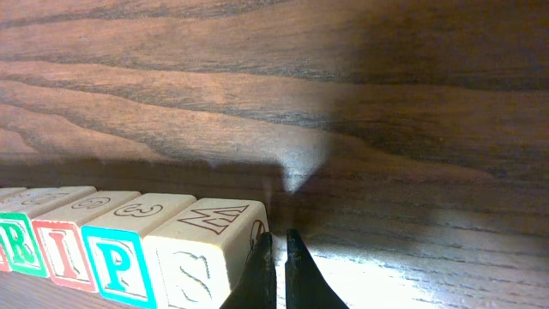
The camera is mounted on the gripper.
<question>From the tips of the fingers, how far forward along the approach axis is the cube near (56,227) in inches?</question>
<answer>0.3</answer>
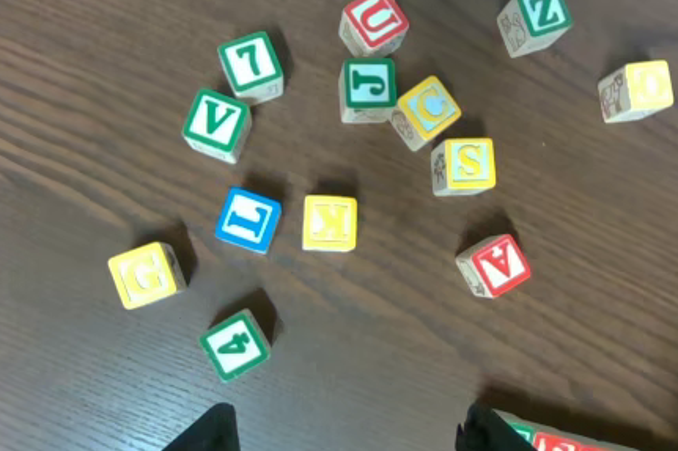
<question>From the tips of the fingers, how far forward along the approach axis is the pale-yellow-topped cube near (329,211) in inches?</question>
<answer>8.0</answer>
